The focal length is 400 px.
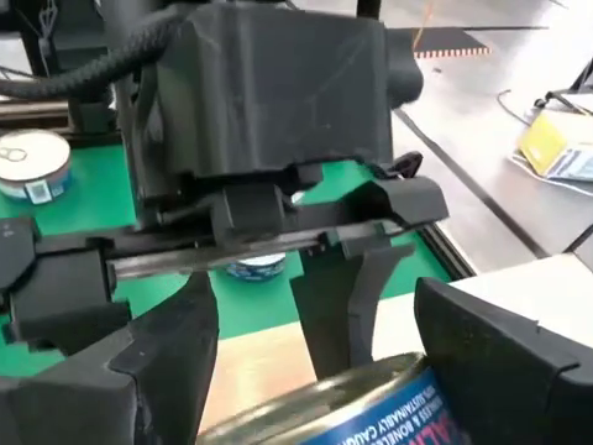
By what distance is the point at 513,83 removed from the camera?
255.4 centimetres

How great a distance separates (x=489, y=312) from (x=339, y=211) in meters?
0.070

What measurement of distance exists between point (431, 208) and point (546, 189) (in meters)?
2.123

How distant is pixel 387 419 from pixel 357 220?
7.9cm

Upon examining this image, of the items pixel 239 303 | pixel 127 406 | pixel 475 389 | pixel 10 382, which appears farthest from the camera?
pixel 239 303

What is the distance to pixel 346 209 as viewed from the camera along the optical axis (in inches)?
5.76

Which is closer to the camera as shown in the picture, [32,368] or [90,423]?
[90,423]

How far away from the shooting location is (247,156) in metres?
0.075

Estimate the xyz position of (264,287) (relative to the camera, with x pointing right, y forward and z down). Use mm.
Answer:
(-30, 375, 61)

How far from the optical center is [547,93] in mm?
2344

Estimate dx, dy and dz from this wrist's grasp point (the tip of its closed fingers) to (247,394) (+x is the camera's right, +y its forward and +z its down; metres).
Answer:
(-0.028, 0.067, 0.058)

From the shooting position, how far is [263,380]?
183 mm

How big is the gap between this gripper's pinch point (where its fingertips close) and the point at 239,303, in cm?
26.3

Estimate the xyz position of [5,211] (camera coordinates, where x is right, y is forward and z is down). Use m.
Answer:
(-0.281, 0.372, -0.010)

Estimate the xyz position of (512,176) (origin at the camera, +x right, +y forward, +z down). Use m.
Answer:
(1.026, 1.948, -0.221)

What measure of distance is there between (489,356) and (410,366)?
0.019 m

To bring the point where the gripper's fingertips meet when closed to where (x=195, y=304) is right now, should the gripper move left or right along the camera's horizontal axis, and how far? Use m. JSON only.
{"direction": "left", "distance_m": 0.028}

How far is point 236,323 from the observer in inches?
13.68

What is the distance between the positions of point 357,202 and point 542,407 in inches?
3.57

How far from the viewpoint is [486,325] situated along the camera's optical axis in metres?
0.077

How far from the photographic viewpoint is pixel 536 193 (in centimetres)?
189.7

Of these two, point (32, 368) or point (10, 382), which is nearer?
point (10, 382)

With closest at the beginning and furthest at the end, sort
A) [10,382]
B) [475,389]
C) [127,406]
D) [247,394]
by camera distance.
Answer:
1. [10,382]
2. [127,406]
3. [475,389]
4. [247,394]

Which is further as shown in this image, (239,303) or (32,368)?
(239,303)

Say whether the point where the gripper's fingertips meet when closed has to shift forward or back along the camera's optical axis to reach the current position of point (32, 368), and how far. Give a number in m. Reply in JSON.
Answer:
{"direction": "forward", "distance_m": 0.181}

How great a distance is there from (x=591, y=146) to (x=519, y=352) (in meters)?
2.277

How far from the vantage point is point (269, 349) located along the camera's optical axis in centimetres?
19.4
